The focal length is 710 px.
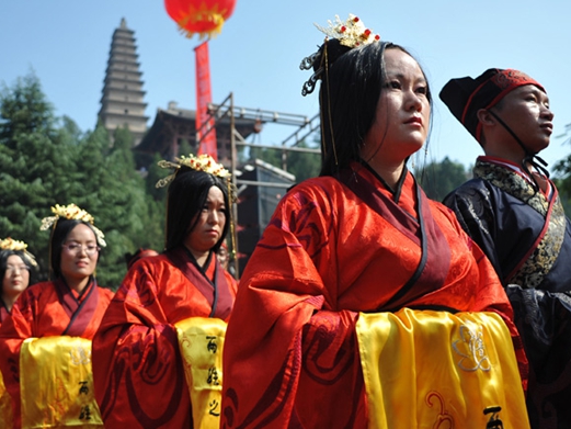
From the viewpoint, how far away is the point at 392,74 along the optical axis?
233 cm

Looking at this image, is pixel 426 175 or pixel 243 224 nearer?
pixel 426 175

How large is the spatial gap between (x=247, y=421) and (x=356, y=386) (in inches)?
11.8

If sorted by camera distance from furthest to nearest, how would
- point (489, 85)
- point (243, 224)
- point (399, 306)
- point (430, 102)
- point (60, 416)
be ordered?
point (243, 224) → point (60, 416) → point (489, 85) → point (430, 102) → point (399, 306)

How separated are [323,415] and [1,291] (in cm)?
437

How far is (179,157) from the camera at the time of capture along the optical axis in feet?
12.7

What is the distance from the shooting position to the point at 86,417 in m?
3.87

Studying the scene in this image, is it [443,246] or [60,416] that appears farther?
[60,416]

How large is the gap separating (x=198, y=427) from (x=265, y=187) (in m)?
15.9

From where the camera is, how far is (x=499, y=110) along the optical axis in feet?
9.74

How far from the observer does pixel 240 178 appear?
1984cm

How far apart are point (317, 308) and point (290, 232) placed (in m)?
0.24

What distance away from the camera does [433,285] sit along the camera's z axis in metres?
2.07

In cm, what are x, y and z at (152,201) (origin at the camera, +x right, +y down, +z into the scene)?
(-687, -69, 3645)

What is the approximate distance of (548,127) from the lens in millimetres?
2959

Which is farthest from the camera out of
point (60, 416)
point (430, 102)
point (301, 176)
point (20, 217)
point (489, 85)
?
point (301, 176)

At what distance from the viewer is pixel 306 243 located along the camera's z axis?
2033mm

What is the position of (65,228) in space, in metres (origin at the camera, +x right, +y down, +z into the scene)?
(-1.42, 0.09, 4.49)

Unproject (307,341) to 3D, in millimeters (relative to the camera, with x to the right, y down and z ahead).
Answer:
(57, 334, 1869)

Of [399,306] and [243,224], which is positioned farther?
[243,224]

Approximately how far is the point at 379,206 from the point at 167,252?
1.68 metres

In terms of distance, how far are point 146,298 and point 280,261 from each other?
1.55 meters

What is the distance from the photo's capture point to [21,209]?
16161 mm
